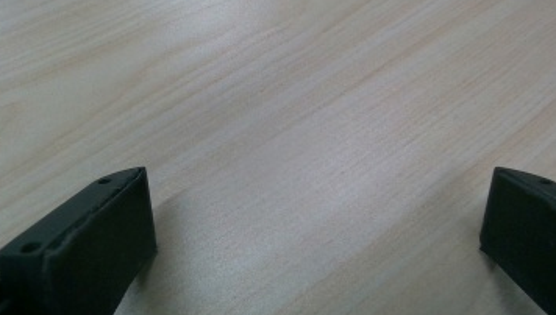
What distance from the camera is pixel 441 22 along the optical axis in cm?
14.2

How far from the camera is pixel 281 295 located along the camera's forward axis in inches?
3.76

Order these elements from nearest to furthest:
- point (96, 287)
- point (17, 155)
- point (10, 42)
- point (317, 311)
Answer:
point (96, 287)
point (317, 311)
point (17, 155)
point (10, 42)

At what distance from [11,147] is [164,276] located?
73mm

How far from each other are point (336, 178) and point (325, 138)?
15 millimetres

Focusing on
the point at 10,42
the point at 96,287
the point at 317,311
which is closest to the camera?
the point at 96,287

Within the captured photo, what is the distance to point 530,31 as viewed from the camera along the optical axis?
0.455ft

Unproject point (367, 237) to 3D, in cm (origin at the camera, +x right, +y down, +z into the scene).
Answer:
(2.7, 2.4, 10.2)

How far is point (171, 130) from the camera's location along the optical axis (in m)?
0.120

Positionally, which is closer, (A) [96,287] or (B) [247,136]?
(A) [96,287]

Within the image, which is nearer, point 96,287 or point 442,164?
point 96,287

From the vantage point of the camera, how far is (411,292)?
9.5 centimetres

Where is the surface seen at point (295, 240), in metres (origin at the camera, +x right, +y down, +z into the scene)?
(0.005, 0.025, 0.102)

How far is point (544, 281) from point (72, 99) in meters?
0.152

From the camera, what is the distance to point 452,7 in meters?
0.146

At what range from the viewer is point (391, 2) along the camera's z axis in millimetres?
147

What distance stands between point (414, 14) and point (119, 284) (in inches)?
5.77

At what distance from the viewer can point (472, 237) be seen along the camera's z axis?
4.01 inches

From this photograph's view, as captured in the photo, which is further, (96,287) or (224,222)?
(224,222)

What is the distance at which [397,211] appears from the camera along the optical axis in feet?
0.347

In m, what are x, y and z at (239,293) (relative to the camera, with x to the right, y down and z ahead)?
(-0.011, 0.039, 0.096)

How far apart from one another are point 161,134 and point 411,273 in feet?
0.303

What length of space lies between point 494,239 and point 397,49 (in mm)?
82
